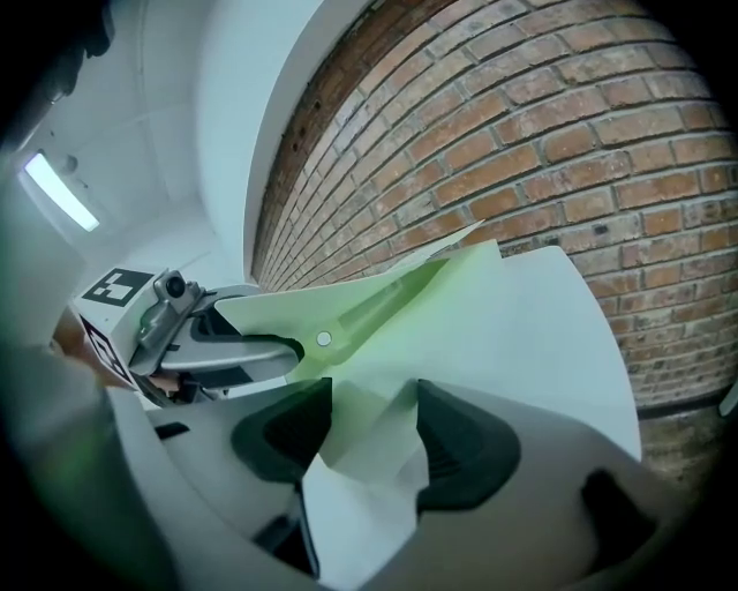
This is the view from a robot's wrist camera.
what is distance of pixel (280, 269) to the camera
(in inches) Looks like 50.7 inches.
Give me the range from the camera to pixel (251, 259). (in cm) The depth is 166.9 centimeters.
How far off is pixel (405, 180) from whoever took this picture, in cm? Looks like 38.7 centimeters.
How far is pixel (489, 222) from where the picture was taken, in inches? Roughly 12.7 inches.
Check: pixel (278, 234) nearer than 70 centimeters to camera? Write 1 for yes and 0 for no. 0
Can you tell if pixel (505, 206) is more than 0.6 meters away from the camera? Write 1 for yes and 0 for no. 0
